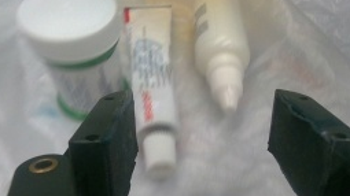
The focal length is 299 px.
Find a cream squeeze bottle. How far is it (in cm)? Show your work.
Pixel: (220, 41)
Opposite edges: (194, 50), (249, 50)
Apparent size = 249 - 194 = 55 px
Physical size ≈ 3.2 cm
Depth = focal length × physical size / apparent size = 299 × 3.2 / 55 = 17.4 cm
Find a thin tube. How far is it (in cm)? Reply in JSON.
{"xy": [150, 85], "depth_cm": 15.9}
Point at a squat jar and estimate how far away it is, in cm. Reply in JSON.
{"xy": [72, 41], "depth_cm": 12.0}
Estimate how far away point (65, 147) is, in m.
0.15
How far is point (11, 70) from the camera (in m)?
0.17
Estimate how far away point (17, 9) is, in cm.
20.3
